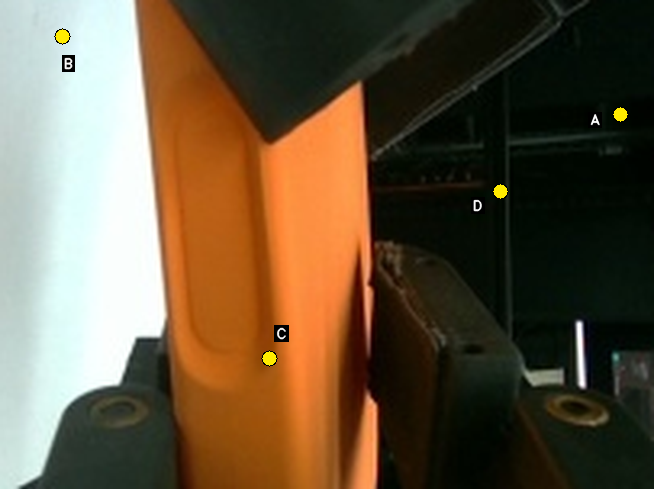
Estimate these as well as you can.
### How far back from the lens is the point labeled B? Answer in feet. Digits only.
0.7

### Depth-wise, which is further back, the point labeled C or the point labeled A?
point labeled A

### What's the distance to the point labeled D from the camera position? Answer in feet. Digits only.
3.9

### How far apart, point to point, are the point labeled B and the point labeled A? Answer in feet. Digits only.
5.9

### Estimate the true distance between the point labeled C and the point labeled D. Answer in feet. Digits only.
3.8

